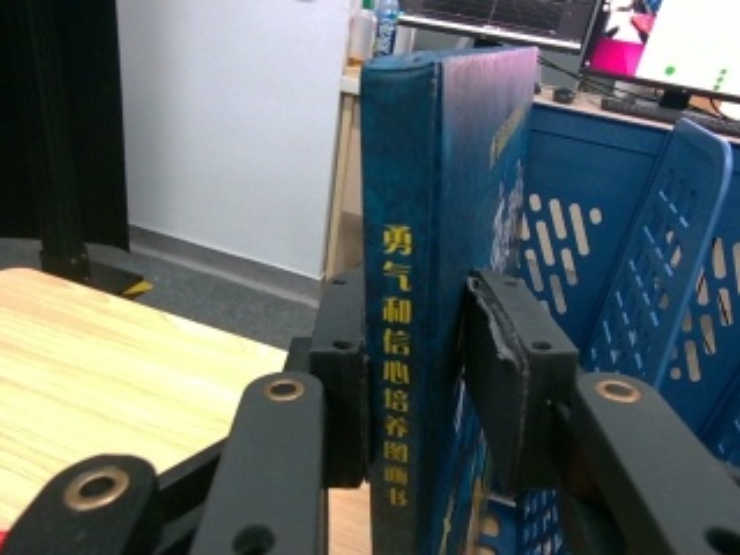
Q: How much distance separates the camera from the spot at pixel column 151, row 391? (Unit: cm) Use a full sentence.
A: The spot at pixel column 151, row 391 sits 40.7 centimetres from the camera.
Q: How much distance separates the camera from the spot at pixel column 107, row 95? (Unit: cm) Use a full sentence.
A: The spot at pixel column 107, row 95 sits 132.0 centimetres from the camera.
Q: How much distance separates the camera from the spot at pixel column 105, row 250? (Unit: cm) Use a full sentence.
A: The spot at pixel column 105, row 250 sits 178.1 centimetres from the camera.
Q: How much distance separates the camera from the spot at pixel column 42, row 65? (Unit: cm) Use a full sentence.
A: The spot at pixel column 42, row 65 sits 125.0 centimetres from the camera.
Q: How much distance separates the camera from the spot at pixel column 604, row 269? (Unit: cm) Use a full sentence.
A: The spot at pixel column 604, row 269 sits 27.5 centimetres from the camera.
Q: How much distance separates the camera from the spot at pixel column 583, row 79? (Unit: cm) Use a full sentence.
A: The spot at pixel column 583, row 79 sits 163.1 centimetres from the camera.
